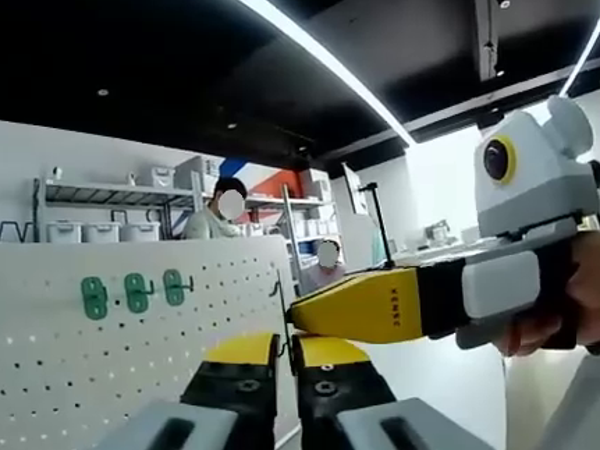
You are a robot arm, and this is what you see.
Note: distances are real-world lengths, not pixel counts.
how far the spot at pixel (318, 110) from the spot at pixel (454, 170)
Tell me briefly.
Best guess: 3.0 m.
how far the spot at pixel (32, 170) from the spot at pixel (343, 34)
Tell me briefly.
Best guess: 3.2 m.
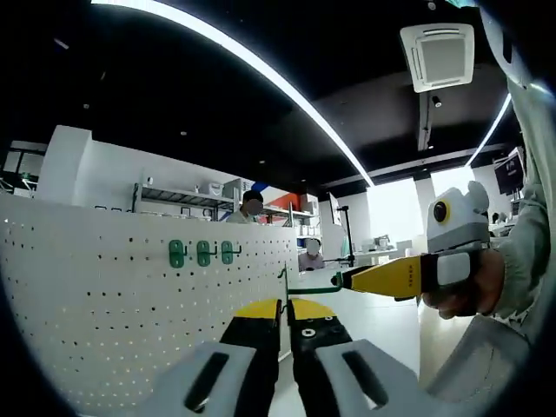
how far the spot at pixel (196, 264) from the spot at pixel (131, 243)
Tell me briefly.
Best guess: 0.1 m.
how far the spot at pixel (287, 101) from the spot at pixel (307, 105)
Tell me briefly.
Best guess: 0.5 m.
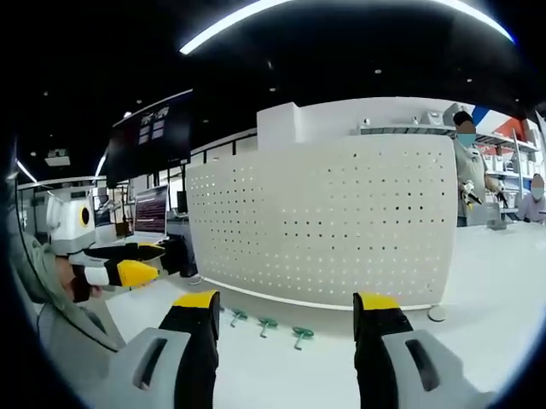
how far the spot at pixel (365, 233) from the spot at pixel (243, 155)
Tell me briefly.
Best guess: 0.3 m.
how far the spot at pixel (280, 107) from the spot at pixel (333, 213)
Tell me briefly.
Best guess: 3.0 m.
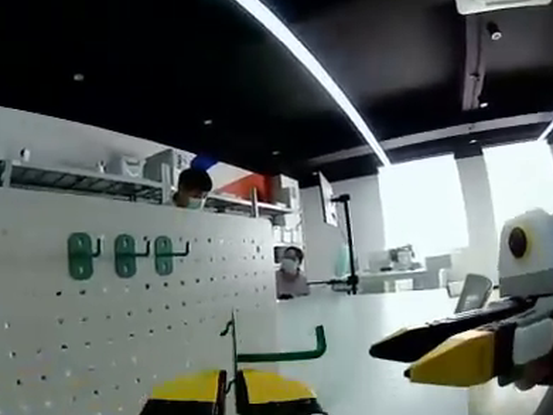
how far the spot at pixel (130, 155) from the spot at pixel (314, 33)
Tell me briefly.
Best guess: 2.3 m.
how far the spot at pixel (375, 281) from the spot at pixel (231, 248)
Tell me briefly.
Best guess: 3.4 m.
